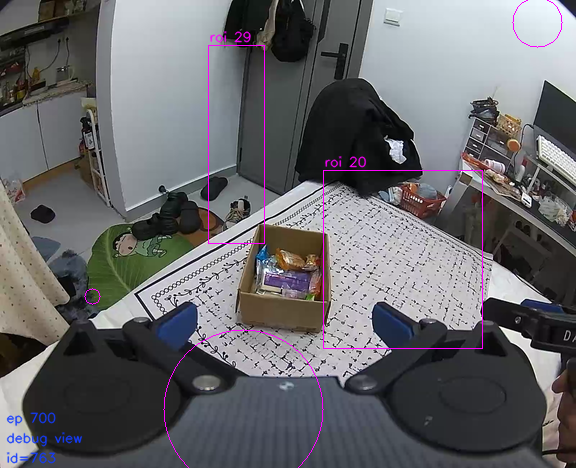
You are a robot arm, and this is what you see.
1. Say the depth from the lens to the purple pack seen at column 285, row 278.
508 millimetres
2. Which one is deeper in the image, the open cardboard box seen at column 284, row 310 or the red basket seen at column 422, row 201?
the red basket
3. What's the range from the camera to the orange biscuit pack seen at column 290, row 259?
523 millimetres
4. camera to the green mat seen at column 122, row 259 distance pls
1110 millimetres
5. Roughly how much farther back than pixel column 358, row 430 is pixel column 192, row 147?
1454 millimetres
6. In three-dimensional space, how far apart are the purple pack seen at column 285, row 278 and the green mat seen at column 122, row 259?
983 millimetres
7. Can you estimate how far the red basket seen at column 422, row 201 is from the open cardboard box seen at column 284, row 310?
672 millimetres
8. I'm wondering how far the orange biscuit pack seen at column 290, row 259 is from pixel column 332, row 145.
504 millimetres
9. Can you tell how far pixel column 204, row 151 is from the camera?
1595 millimetres
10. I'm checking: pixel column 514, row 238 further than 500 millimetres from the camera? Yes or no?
yes
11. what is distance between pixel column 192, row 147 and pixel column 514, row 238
1821 millimetres
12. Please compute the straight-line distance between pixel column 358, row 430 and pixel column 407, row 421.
11 millimetres
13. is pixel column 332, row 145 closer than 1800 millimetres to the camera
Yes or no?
yes
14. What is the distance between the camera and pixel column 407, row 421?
43 millimetres
